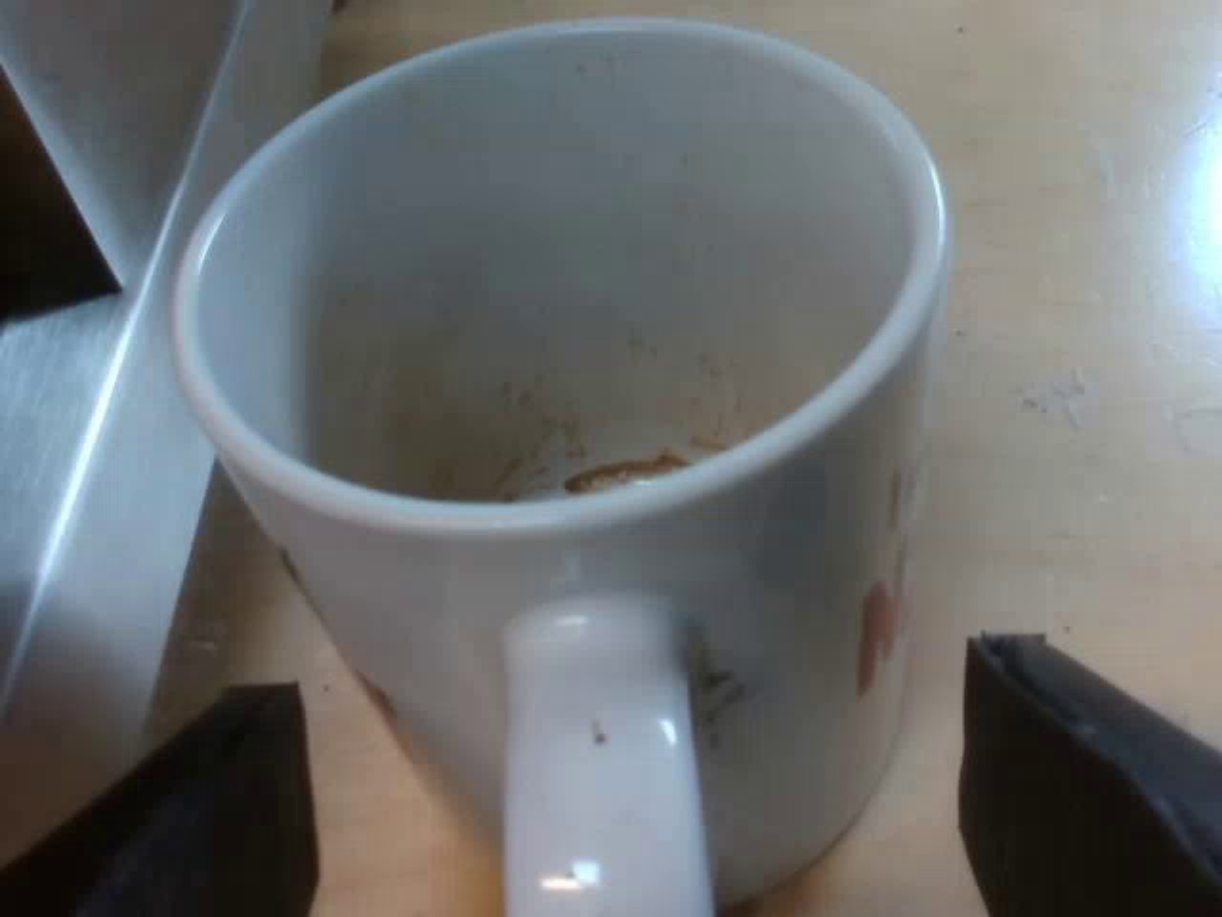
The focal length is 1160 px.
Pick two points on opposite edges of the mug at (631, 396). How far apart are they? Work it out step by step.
Actual span ≈ 11.7 cm
Opposite edges: (416, 57), (875, 781)
Span in the image = √((875 - 416)² + (781 - 57)²) = 857 px
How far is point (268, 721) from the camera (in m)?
0.11
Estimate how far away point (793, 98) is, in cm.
14.1
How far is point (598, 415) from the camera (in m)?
0.19
